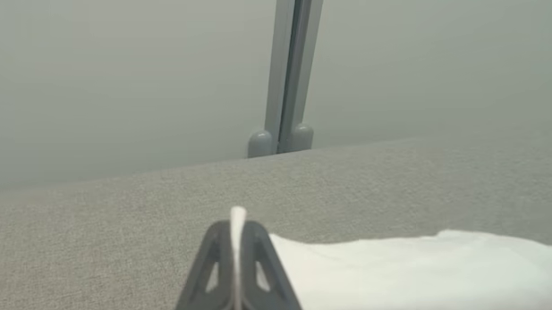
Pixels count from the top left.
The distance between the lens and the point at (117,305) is 23.3 centimeters.
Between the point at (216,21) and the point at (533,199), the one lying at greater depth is the point at (216,21).
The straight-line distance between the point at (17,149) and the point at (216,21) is 31.6 centimeters.
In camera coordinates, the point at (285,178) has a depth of 36.8 centimeters.
